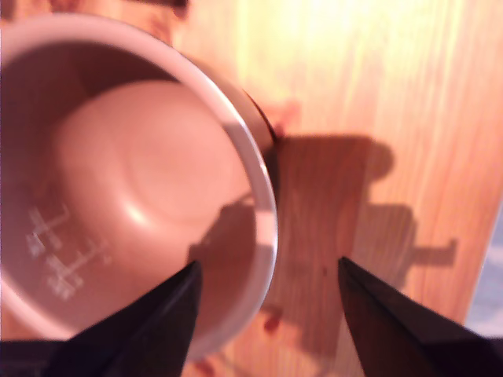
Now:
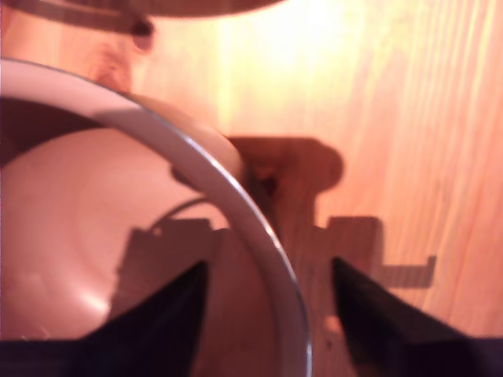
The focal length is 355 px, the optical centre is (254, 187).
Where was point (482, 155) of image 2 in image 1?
[458, 108]
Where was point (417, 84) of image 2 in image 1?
[401, 45]
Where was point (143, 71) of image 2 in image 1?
[181, 35]
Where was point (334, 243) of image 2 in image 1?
[329, 182]
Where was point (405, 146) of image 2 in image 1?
[391, 99]
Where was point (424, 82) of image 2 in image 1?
[407, 44]
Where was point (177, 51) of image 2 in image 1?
[206, 19]
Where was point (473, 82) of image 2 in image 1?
[450, 44]
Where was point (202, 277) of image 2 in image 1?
on the gripper
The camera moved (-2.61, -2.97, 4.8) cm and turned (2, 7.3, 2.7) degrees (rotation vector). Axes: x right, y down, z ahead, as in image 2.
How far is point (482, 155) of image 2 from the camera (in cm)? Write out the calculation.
Match in image 1: (458, 108)
Lens distortion: small
Corrected for the turn = (458, 108) rotated by (-2, -7.3, -2.7) degrees = (397, 117)
Parallax in x = 397 − 482 = -85 px
Pixels from centre = 397 − 254 = 143 px
Depth = (focal length × move right − pixels from centre × move ahead) ÷ parallax = (355 × (-2.61) − 143 × 4.8) ÷ (-85) = (-926.55 − 686.4) ÷ (-85) = -1612.95 ÷ (-85) = 19.0 cm
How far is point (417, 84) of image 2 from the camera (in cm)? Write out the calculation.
Match in image 1: (401, 45)
Lens distortion: small
Corrected for the turn = (401, 45) rotated by (-2, -7.3, -2.7) degrees = (343, 59)
Parallax in x = 343 − 417 = -74 px
Pixels from centre = 343 − 254 = 89 px
Depth = (focal length × move right − pixels from centre × move ahead) ÷ parallax = (355 × (-2.61) − 89 × 4.8) ÷ (-74) = (-926.55 − 427.2) ÷ (-74) = -1353.75 ÷ (-74) = 18.3 cm
